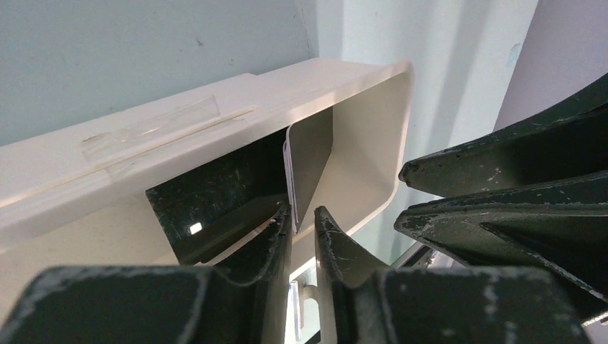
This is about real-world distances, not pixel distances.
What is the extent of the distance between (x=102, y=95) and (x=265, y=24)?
0.086m

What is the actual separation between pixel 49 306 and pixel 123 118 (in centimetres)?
11.1

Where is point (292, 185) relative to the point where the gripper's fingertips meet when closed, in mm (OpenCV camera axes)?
(-5, -12, 14)

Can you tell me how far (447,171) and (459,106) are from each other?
0.907 feet

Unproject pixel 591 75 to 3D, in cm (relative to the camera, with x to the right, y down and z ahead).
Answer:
(43.1, -14.6, 46.2)

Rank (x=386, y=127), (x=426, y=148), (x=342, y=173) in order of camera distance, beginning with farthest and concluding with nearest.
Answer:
1. (x=426, y=148)
2. (x=342, y=173)
3. (x=386, y=127)

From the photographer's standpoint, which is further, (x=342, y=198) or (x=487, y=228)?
(x=342, y=198)

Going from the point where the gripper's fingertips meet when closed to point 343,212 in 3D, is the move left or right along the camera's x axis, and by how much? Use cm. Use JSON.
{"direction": "right", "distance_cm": 2.5}

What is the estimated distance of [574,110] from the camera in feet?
0.437

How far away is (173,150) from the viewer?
9.4 centimetres

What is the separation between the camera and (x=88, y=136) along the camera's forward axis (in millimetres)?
111

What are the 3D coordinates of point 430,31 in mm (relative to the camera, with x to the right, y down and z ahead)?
(112, -127, 275)

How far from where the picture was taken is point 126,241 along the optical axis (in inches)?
6.16

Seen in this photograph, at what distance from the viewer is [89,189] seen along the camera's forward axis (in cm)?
7.9

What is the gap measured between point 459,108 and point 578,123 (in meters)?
0.289

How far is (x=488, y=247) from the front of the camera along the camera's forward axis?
0.131m

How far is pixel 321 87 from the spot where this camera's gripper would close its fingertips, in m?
0.059

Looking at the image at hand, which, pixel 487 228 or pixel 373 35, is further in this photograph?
pixel 373 35

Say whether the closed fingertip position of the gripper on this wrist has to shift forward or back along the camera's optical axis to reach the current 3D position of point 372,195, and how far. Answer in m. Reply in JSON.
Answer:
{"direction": "forward", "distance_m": 0.058}

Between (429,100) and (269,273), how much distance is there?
1.016 ft

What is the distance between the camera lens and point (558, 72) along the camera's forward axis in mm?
488

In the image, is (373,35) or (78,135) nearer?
(78,135)

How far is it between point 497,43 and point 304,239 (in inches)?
15.41

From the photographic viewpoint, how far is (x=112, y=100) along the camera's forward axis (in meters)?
0.129

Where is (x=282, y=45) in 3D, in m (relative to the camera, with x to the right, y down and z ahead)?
(-0.014, -0.072, 0.175)

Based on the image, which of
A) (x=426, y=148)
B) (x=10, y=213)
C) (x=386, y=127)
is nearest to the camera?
(x=10, y=213)

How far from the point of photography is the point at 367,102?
0.190 metres
